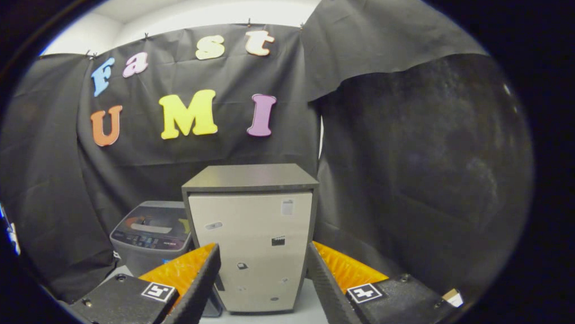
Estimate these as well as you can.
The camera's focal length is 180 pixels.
Please report the distance between the lens and pixel x=294, y=257. Roughly is fine. 523 millimeters
Tell me the distance from the viewpoint to the beige cabinet at x=251, y=246. Roughly is fine. 488 millimeters
camera to pixel x=194, y=161 distance pls
Roughly is fine. 993 millimeters
